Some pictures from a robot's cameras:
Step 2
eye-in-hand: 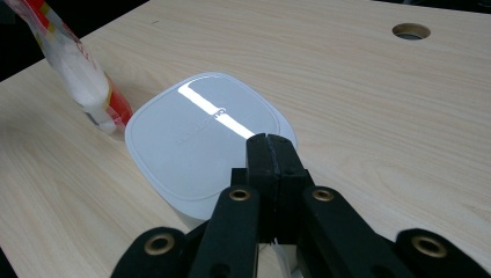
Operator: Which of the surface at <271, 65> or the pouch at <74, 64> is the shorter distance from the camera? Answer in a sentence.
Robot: Weighing the surface at <271, 65> against the pouch at <74, 64> for camera distance, the nearer is the pouch at <74, 64>.
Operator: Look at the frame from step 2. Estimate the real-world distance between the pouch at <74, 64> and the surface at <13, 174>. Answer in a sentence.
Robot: The Euclidean distance from the pouch at <74, 64> to the surface at <13, 174> measures 171 millimetres.
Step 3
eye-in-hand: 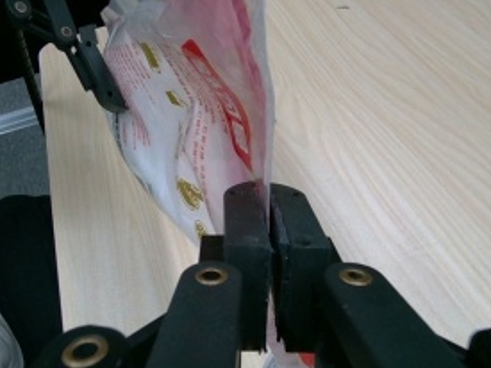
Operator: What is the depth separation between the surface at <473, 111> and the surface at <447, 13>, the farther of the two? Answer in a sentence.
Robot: Measured from the camera, the surface at <447, 13> sits behind the surface at <473, 111> by 91 millimetres.
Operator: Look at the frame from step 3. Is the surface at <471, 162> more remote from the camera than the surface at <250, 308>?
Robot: yes
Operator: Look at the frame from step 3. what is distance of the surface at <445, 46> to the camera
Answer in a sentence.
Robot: The distance between the lens and the surface at <445, 46> is 432 millimetres.
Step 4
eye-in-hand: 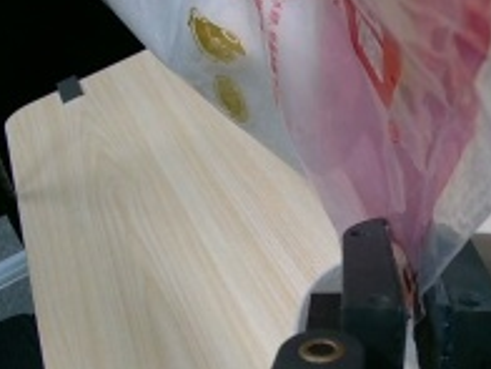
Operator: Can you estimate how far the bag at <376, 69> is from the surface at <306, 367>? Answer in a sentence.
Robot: From the surface at <306, 367> to the bag at <376, 69> it is 52 millimetres.
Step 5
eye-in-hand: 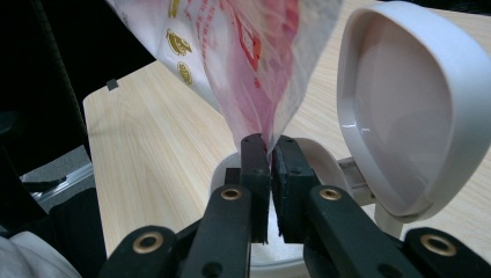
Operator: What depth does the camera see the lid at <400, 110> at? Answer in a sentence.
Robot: The lid at <400, 110> appears at a camera distance of 94 millimetres.
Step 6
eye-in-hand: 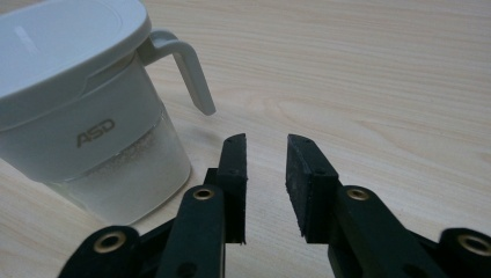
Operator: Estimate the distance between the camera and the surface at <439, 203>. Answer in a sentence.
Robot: The picture puts the surface at <439, 203> at a depth of 164 millimetres.
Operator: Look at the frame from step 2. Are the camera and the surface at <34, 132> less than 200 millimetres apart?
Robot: no
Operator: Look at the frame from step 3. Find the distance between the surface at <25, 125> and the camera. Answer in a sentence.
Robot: Relative to the camera, the surface at <25, 125> sits at a depth of 1264 millimetres.
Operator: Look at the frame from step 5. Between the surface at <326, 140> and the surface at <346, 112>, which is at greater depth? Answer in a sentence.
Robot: Between the surface at <326, 140> and the surface at <346, 112>, the object deeper in the scene is the surface at <326, 140>.
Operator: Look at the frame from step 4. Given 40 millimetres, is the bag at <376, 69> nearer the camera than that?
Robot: no
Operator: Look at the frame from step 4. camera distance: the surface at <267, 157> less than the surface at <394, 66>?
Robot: no
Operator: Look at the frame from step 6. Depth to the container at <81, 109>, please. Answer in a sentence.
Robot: The container at <81, 109> has a depth from the camera of 104 millimetres.
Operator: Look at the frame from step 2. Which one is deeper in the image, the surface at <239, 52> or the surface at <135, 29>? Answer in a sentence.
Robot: For the surface at <135, 29> versus the surface at <239, 52>, the deeper object is the surface at <135, 29>.
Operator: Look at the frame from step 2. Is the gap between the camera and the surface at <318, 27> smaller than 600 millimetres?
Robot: yes
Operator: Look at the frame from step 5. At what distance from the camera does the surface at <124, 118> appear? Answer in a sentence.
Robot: The camera sees the surface at <124, 118> at a depth of 421 millimetres.
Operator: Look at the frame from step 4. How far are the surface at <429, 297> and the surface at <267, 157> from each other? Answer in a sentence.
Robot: The vector from the surface at <429, 297> to the surface at <267, 157> has a length of 305 millimetres.
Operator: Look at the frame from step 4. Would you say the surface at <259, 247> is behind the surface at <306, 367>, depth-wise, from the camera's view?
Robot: yes
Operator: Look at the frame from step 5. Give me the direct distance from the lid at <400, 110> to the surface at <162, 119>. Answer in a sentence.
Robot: Between the lid at <400, 110> and the surface at <162, 119>, the distance is 350 millimetres.
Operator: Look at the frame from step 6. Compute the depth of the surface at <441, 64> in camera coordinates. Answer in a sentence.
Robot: The surface at <441, 64> sits 251 millimetres from the camera.
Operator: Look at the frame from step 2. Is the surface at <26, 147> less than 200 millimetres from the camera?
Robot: no
